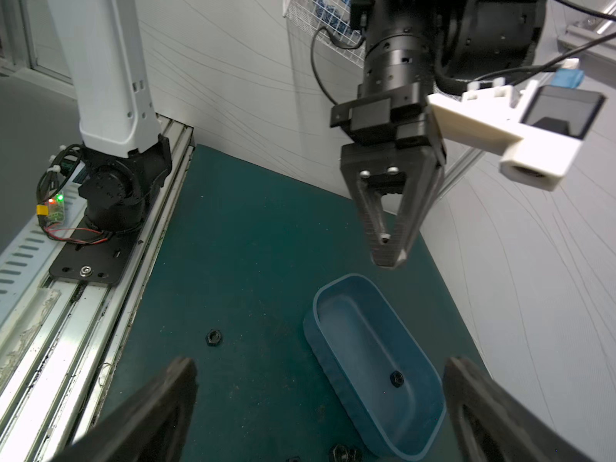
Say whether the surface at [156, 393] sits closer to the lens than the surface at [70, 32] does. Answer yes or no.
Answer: Yes
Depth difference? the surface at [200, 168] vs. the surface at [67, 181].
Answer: 0.181 m
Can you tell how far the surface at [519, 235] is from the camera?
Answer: 0.623 m
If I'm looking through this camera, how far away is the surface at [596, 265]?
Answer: 0.493 m
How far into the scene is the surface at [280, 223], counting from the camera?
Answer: 0.600 m
